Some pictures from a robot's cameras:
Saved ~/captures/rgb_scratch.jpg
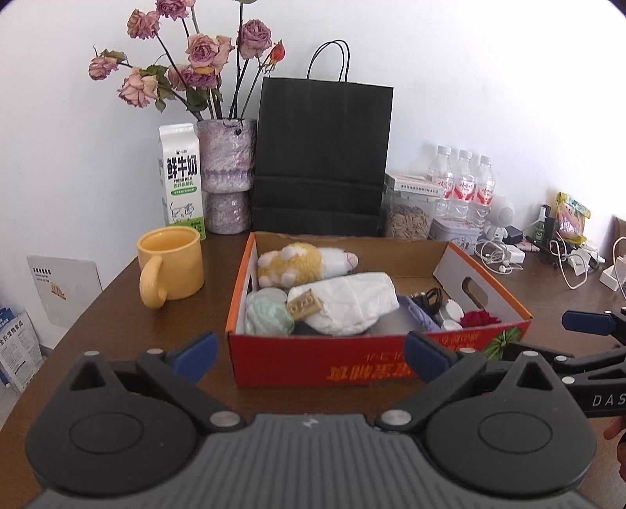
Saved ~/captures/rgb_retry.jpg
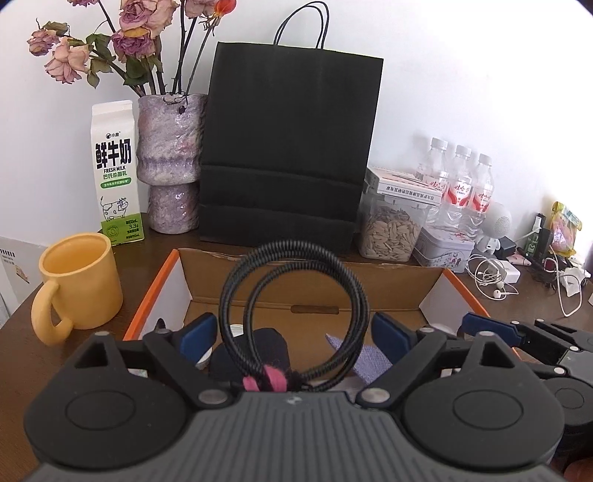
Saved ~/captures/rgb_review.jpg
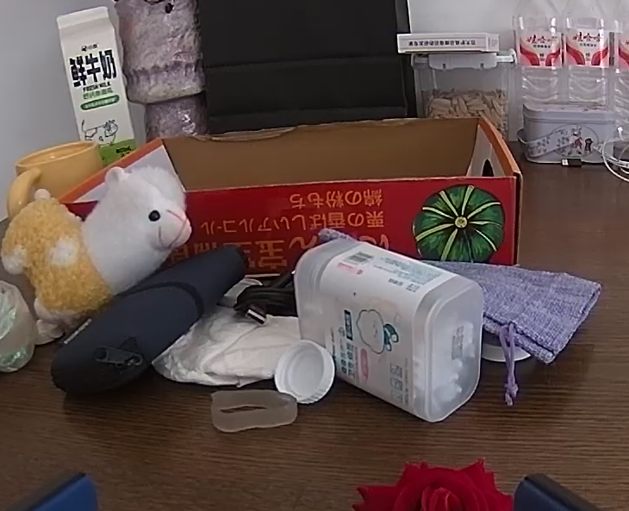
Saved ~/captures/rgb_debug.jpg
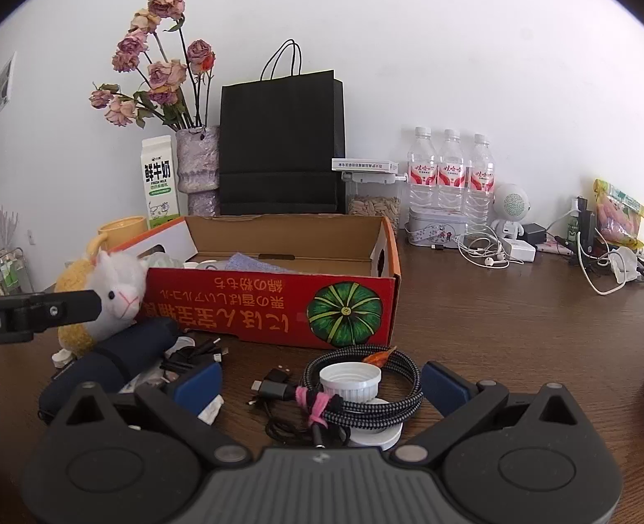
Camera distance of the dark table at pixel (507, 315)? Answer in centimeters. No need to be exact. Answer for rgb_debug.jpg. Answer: Around 30 cm
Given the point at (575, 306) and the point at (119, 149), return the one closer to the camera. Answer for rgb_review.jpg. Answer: The point at (575, 306)
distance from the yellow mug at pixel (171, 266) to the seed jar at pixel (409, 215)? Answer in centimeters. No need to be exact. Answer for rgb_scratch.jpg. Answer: Around 46 cm
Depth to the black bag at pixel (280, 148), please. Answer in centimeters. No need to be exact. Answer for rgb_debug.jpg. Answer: Around 57 cm
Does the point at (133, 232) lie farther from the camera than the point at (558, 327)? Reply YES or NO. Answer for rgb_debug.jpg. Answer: YES
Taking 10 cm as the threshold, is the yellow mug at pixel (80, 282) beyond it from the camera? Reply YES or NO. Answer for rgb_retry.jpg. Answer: YES
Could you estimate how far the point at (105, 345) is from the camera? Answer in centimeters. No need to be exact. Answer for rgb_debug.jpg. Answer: Around 19 cm
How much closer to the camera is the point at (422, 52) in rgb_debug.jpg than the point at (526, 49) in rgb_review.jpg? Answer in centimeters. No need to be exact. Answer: 21 cm
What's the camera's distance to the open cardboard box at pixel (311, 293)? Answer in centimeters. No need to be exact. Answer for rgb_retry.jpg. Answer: Around 32 cm
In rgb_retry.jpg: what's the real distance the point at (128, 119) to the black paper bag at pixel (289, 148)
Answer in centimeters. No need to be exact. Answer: Around 26 cm
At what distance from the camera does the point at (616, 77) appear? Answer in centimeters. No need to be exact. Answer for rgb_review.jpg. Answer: Around 72 cm
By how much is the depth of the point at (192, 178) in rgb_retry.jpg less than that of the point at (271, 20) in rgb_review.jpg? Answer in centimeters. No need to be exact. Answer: 34 cm
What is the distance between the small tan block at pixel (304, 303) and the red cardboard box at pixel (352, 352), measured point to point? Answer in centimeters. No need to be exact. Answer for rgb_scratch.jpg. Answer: Around 8 cm
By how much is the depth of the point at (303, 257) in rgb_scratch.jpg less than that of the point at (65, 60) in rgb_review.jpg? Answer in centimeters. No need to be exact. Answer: 40 cm
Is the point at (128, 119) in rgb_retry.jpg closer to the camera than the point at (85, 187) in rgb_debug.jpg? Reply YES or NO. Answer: YES
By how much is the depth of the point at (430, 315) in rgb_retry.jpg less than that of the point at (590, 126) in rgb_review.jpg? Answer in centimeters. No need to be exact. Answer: 36 cm
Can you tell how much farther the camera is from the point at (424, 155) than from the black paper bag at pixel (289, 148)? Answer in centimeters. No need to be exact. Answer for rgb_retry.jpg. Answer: Around 10 cm
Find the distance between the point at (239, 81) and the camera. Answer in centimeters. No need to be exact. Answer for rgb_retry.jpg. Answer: Around 35 cm
